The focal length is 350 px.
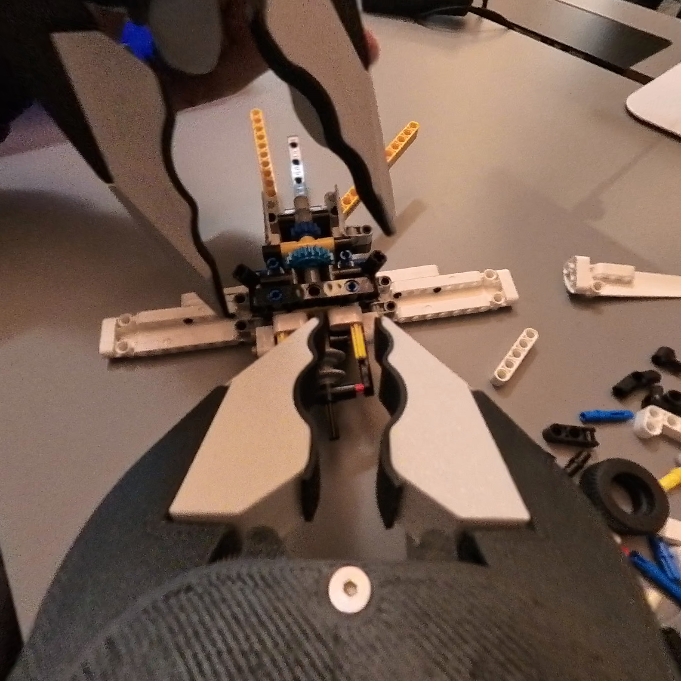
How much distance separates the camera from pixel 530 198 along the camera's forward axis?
10.01 inches

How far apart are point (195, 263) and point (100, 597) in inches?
4.62

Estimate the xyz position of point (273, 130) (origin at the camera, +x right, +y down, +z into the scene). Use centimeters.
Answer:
(-5.7, -18.1, 30.7)

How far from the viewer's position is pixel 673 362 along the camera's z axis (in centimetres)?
17.6

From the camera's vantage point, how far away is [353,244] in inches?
6.46

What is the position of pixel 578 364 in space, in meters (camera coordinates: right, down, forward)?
(0.131, 0.013, 0.185)

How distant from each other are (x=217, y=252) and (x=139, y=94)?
11.9 centimetres

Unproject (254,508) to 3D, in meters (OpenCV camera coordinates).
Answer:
(-0.016, 0.031, 0.064)

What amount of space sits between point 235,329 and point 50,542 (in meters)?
0.12

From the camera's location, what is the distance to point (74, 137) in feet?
0.39

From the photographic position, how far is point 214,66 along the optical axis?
0.491 ft

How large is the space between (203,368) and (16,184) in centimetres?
23.4

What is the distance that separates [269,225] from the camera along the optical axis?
167mm

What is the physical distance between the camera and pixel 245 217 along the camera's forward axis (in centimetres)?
25.1

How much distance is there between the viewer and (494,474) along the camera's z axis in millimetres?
69

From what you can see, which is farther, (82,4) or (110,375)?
(110,375)

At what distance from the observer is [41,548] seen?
0.489 ft

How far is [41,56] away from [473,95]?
342 millimetres

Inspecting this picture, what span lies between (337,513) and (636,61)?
523mm
